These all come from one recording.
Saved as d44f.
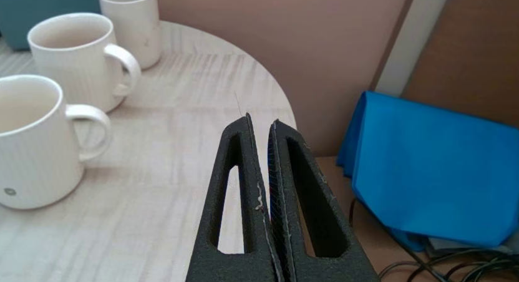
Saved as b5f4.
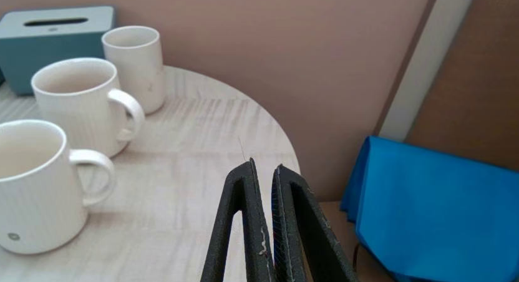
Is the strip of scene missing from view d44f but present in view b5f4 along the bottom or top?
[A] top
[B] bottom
[A]
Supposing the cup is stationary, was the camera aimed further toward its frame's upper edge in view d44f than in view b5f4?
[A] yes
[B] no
[B]
